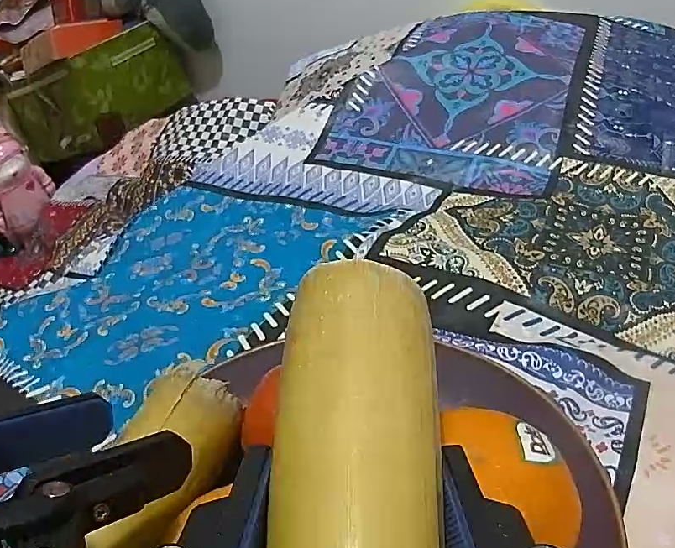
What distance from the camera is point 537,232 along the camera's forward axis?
315 mm

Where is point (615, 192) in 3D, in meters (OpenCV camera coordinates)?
(0.198, -0.063, 0.332)

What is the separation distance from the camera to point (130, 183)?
2.916 feet

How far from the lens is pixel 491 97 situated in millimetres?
416

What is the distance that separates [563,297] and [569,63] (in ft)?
0.884

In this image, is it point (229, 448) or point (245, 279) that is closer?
point (229, 448)

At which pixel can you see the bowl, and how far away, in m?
(583, 451), 0.159 m

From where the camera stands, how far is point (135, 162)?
928 millimetres

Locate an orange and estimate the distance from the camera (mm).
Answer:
[512,468], 123 mm

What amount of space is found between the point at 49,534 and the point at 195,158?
32.20 inches

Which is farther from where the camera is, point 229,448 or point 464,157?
point 464,157

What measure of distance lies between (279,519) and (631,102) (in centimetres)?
42.5

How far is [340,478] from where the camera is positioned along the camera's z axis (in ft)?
0.286

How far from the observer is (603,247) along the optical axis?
0.980 feet

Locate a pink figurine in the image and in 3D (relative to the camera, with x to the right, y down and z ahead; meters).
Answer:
[14, 187], at (-0.577, -0.172, 0.797)

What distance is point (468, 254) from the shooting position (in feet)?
0.940

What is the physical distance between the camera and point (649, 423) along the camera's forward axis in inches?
7.25

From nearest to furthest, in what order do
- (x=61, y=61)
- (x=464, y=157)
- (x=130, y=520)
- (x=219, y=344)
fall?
(x=130, y=520), (x=219, y=344), (x=464, y=157), (x=61, y=61)

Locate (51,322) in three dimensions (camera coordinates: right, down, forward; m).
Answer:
(-0.181, 0.026, 0.293)

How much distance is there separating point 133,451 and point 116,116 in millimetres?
1108
